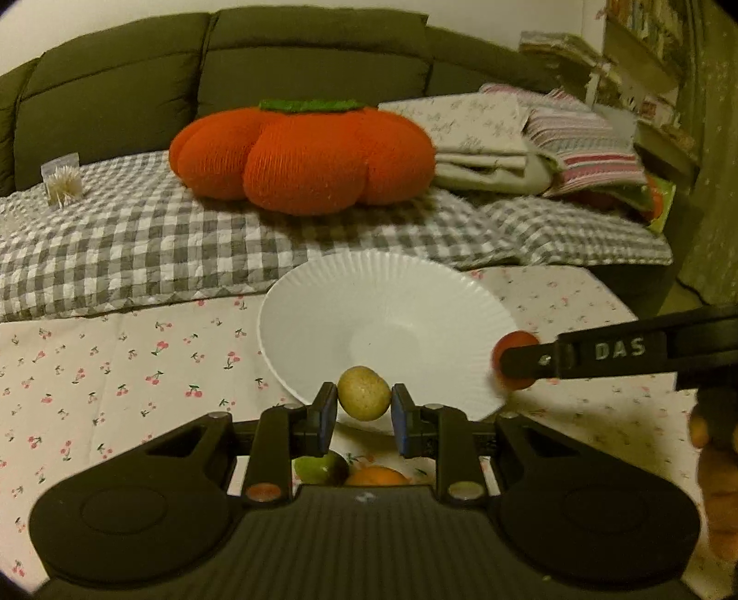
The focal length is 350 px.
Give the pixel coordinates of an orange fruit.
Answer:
[376, 477]

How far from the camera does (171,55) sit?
1.808ft

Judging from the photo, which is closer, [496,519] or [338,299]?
[496,519]

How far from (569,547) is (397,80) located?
0.90 meters

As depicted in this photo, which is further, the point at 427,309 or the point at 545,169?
the point at 545,169

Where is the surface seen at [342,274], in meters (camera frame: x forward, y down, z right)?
(0.326, -0.034, -0.020)

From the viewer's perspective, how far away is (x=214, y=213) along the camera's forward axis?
34.2cm

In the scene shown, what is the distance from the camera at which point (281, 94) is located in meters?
0.67

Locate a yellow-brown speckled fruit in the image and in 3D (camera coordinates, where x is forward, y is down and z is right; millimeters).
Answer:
(363, 393), at (136, 33, 0)

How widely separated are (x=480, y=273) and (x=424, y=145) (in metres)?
0.17

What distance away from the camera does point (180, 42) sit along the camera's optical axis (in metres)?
0.55

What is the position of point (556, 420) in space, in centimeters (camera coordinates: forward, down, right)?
(24.0, 9.1, 15.8)

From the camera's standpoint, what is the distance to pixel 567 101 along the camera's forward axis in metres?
0.63

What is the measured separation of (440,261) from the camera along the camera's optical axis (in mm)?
383

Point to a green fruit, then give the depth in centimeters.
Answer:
[318, 467], 17.8 centimeters

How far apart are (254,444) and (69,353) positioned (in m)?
0.29

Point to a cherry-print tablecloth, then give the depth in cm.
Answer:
(116, 369), 23.5 cm

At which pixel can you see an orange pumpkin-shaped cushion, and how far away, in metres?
(300, 153), 0.303 metres

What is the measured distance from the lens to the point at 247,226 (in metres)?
0.34

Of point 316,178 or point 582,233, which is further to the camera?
point 582,233

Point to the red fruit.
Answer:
(512, 344)

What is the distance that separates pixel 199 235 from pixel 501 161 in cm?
48.3

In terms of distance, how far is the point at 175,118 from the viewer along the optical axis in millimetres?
617
